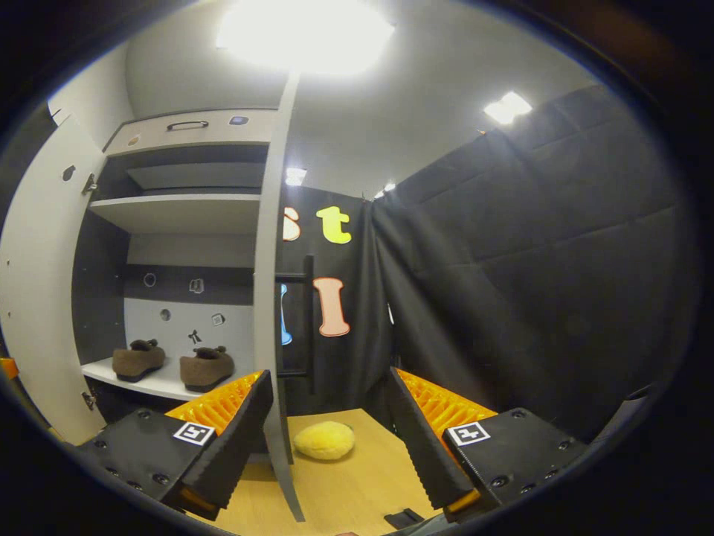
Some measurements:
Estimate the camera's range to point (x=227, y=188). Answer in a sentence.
Its depth is about 0.599 metres.
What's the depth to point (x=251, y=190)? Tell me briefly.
Close to 0.620 metres.
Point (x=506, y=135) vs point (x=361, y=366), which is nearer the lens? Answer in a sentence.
I'd say point (x=506, y=135).
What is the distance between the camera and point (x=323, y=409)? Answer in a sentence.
That's 1.044 metres.
